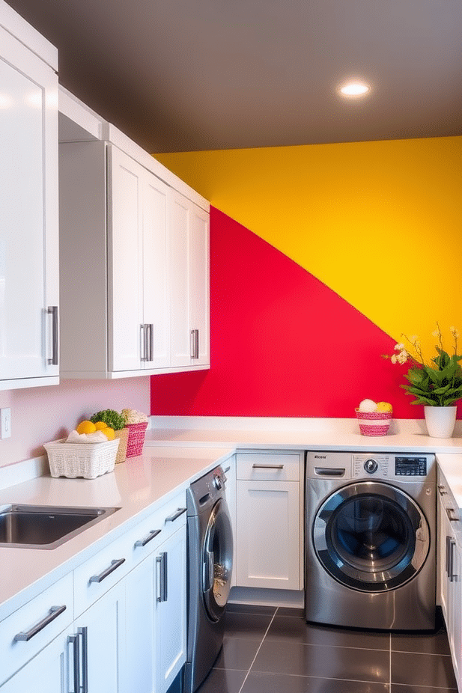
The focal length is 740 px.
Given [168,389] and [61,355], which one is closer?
[61,355]

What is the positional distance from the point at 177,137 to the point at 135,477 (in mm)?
2133

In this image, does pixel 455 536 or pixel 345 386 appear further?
pixel 345 386

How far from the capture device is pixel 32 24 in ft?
9.42

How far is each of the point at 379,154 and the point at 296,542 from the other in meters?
2.21

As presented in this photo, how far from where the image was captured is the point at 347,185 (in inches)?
169

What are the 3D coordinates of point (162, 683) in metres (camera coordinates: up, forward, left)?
(-1.18, 2.53, 0.24)

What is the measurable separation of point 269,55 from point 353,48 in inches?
13.3

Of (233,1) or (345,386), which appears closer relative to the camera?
(233,1)

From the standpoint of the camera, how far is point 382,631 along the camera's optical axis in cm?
352

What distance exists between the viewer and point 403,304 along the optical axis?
13.8 feet

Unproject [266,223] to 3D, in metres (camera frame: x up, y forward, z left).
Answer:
(0.71, 4.40, -0.21)

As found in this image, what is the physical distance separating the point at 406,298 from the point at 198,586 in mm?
2141

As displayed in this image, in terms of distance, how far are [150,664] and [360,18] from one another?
7.83 feet

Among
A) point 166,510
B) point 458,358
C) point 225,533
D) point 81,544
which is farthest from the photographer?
point 458,358

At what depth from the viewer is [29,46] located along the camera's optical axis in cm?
218

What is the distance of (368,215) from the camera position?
4.26 meters

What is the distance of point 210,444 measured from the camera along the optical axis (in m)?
3.80

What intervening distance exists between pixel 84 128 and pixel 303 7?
89 cm

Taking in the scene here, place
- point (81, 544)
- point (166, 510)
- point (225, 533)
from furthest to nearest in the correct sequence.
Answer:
point (225, 533)
point (166, 510)
point (81, 544)

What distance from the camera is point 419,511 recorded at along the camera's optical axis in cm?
351

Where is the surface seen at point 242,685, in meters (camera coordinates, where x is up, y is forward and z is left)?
(-1.37, 2.92, -0.05)

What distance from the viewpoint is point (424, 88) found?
136 inches
